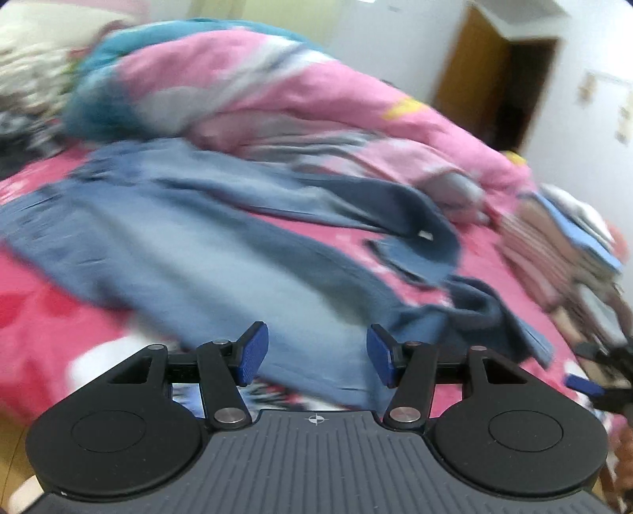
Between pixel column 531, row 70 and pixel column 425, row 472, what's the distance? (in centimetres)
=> roughly 299.4 cm
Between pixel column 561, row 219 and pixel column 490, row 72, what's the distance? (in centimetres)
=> roughly 251.1 cm
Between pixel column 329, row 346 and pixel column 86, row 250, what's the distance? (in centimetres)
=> roughly 24.2 cm
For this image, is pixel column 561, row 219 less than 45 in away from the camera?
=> yes
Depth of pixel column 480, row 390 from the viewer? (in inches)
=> roughly 2.6 in
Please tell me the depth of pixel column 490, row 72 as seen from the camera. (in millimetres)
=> roughly 1989 mm
